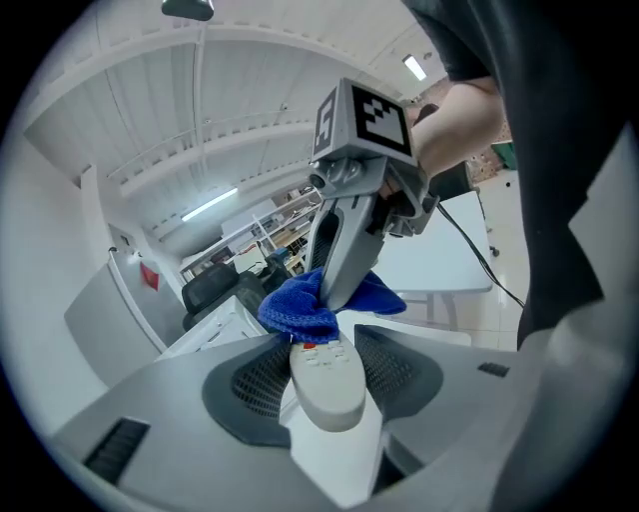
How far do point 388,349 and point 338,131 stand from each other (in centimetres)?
13.3

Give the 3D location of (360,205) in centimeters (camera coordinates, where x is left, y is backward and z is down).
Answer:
(-2.8, -10.3, -3.4)

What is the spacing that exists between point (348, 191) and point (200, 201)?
385.8cm

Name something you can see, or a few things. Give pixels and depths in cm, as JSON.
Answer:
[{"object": "pale grey remote control", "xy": [326, 385], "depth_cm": 6.1}, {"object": "blue cloth", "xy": [299, 306], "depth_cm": 10.3}]

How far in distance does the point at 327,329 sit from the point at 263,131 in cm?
307.7

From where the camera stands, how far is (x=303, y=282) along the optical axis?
0.376ft

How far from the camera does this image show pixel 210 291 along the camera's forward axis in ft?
2.397

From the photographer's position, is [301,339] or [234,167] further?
[234,167]

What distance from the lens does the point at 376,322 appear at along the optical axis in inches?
14.35

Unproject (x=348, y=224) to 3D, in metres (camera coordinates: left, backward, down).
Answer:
(-0.020, -0.110, -0.021)

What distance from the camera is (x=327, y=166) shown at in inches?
4.83

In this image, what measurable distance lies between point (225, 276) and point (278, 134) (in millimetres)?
2724

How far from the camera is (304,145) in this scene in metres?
3.461

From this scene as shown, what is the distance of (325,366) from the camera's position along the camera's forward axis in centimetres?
7.3

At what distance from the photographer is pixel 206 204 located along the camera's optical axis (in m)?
2.289

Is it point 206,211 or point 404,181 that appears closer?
point 404,181

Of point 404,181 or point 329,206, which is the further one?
point 329,206

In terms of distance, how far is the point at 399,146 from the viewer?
8.9 cm
